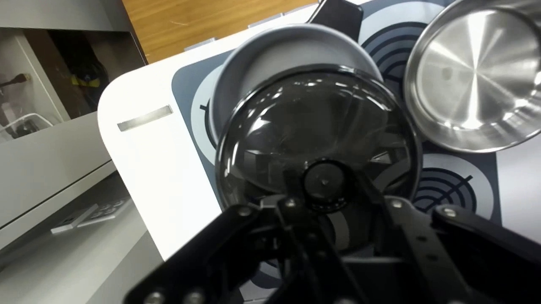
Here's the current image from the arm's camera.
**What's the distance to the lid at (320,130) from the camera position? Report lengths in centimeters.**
16.7 cm.

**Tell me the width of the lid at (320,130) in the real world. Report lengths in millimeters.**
I'd say 76 mm.

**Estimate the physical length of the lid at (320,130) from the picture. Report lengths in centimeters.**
Maybe 10.8 cm.

